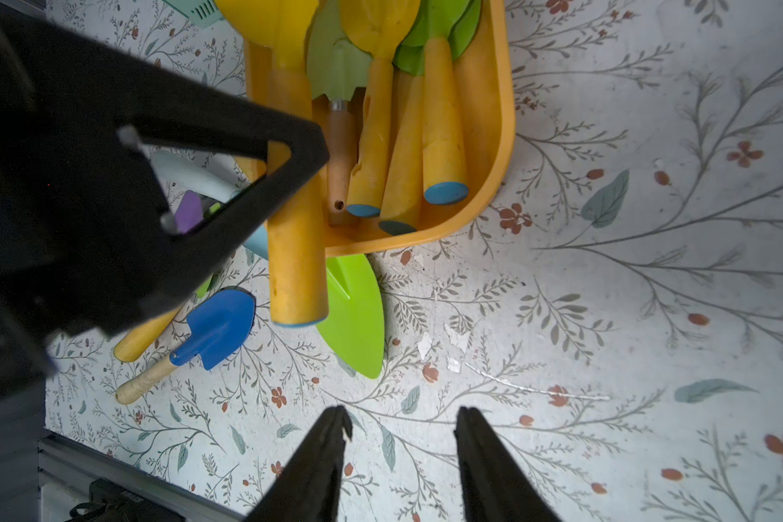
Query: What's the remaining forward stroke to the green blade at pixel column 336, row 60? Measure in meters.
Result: around 0.207 m
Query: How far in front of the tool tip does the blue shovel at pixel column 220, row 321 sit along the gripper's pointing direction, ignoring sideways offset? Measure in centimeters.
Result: around 17.8 cm
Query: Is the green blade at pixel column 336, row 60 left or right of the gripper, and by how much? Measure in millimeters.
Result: left 55 mm
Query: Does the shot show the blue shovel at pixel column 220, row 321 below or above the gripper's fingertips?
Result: above
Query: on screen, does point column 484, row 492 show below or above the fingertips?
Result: below
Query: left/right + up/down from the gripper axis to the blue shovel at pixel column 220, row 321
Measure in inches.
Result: left 7.5 in / down 4.1 in
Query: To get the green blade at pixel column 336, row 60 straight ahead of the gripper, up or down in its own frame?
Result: up
